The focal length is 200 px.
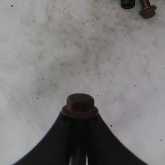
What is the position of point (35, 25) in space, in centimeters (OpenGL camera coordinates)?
(-5.9, 7.1, -24.3)

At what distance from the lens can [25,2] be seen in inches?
9.59

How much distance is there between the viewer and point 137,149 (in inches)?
9.76

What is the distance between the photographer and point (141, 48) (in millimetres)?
257

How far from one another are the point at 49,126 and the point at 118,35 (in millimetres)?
142

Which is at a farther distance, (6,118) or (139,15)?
(139,15)

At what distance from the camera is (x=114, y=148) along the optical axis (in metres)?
0.080

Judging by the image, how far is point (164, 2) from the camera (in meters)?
0.265

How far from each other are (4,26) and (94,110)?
183mm

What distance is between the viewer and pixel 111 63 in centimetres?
25.1

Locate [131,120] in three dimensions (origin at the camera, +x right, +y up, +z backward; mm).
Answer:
(60, -46, -249)

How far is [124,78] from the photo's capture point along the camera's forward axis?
252 mm

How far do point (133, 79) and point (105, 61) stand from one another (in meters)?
0.041

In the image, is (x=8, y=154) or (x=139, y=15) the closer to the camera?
(x=8, y=154)

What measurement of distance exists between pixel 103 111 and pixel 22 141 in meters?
0.102

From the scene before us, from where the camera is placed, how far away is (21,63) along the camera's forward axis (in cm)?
23.8

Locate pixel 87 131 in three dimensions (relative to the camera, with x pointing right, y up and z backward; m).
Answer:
(0.002, -0.025, -0.104)

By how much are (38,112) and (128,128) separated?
111mm

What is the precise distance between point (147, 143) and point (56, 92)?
0.125 meters

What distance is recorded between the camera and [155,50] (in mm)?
259
